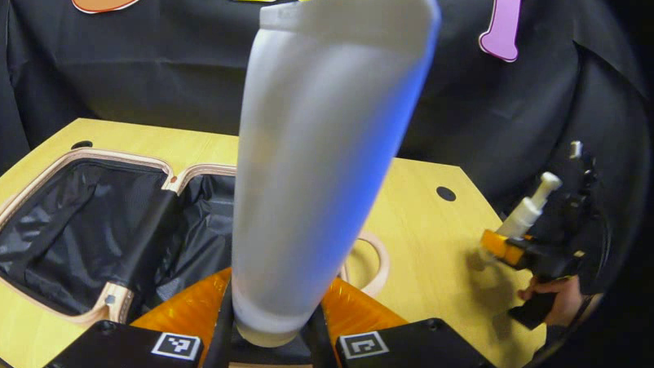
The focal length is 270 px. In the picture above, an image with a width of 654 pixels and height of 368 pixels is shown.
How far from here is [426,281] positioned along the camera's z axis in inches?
13.77

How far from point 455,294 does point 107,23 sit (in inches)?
34.87

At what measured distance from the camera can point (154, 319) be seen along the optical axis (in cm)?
7.1

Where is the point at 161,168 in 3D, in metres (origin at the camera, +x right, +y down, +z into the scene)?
(-0.246, -0.022, 0.329)

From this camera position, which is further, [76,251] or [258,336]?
[76,251]

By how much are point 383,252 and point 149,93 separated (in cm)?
56.8

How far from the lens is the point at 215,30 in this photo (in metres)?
0.374

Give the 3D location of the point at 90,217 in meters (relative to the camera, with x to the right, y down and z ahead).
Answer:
(-0.296, 0.061, 0.226)

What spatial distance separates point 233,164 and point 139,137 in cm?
24.0

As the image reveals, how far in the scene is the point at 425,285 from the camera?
344 mm

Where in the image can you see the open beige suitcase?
(24, 213)

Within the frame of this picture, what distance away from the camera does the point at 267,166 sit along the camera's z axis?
0.212ft

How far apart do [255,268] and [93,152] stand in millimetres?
416

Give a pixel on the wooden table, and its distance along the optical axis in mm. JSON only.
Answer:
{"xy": [424, 221], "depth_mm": 462}

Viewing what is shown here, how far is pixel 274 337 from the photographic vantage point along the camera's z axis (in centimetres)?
10.7

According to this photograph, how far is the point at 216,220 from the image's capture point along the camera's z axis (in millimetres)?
339

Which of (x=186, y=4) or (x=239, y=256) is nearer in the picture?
(x=239, y=256)

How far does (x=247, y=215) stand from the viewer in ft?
0.244

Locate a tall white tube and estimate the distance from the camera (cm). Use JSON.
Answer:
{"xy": [318, 164], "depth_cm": 5.7}

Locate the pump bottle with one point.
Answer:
(526, 213)

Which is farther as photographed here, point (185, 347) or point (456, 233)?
point (456, 233)
